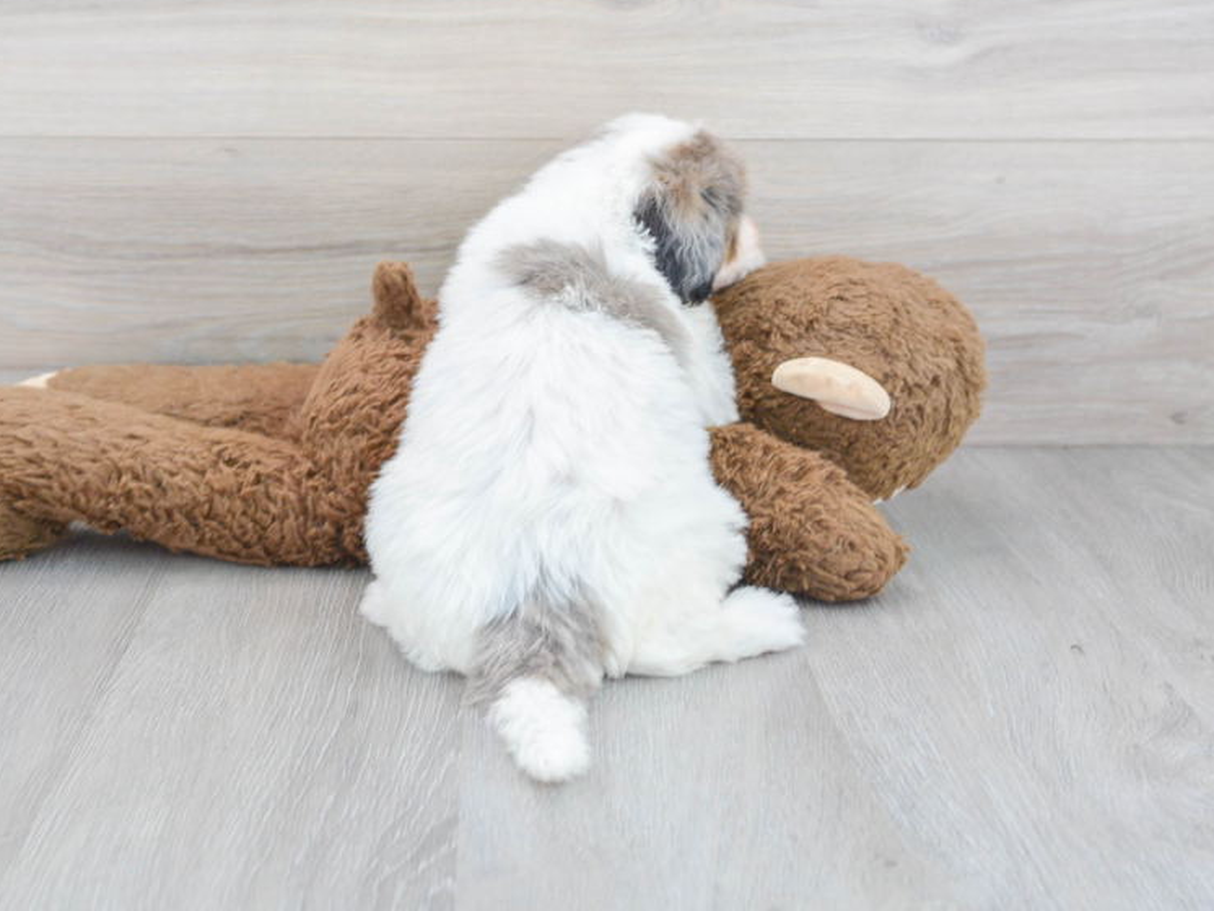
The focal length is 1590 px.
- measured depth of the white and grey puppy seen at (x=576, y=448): 64 centimeters
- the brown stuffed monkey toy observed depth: 74 centimeters
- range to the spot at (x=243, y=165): 85 centimeters
